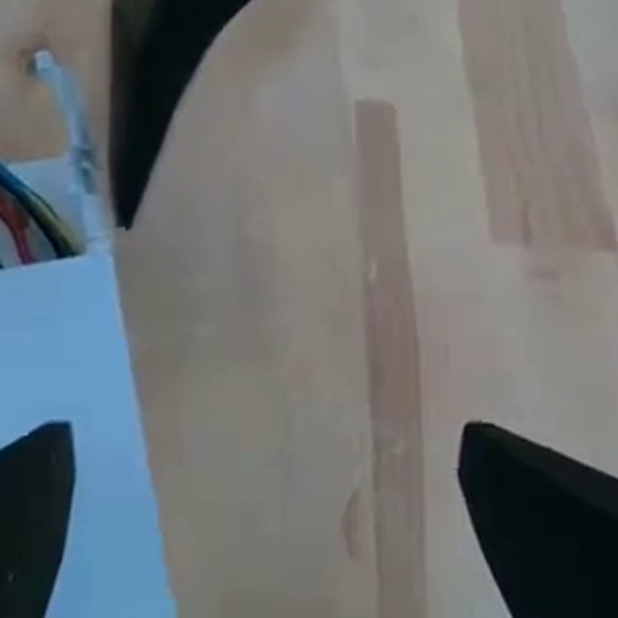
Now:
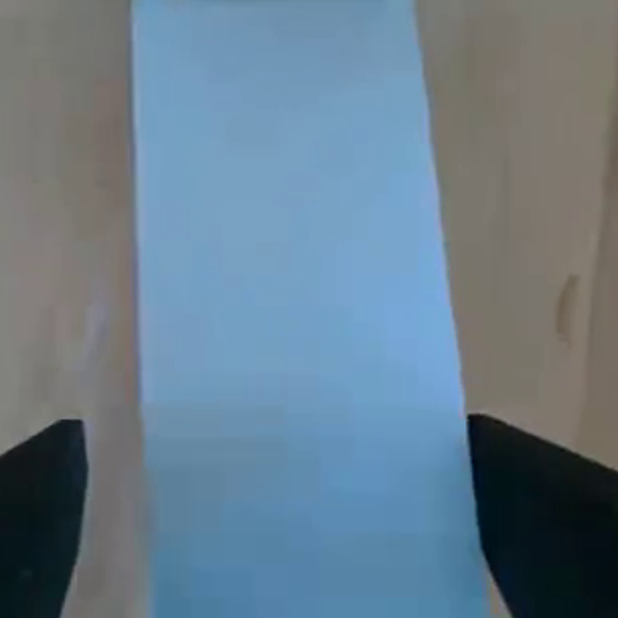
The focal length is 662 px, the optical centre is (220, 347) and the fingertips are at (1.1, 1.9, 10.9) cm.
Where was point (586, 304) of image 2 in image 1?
[371, 524]
